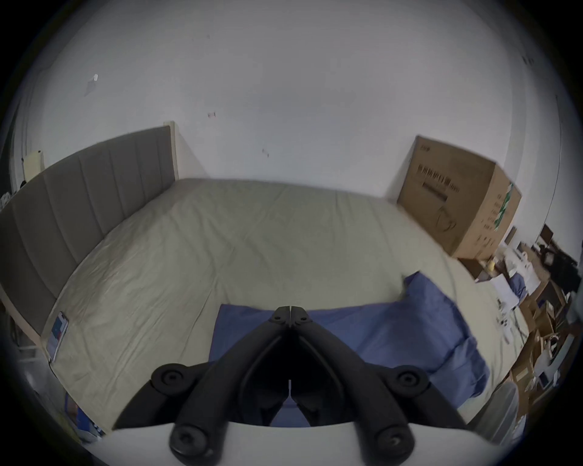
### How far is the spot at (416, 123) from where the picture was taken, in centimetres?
75.7 centimetres

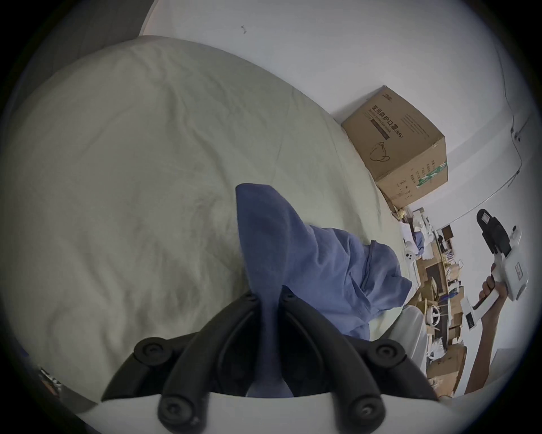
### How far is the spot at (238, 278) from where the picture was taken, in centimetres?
13.9 centimetres

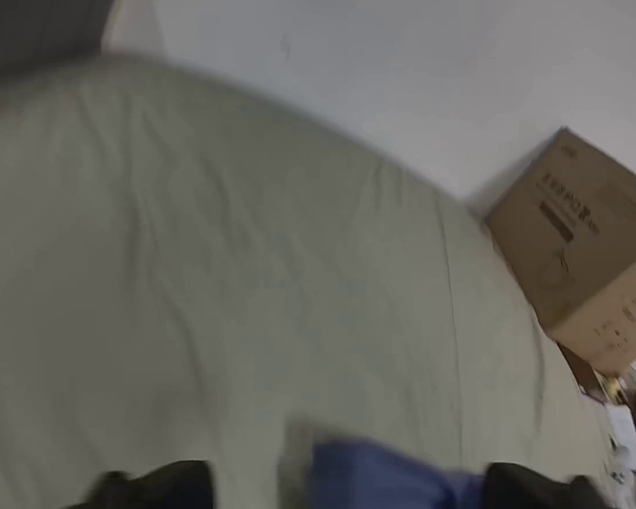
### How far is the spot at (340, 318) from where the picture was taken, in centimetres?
36.4 centimetres

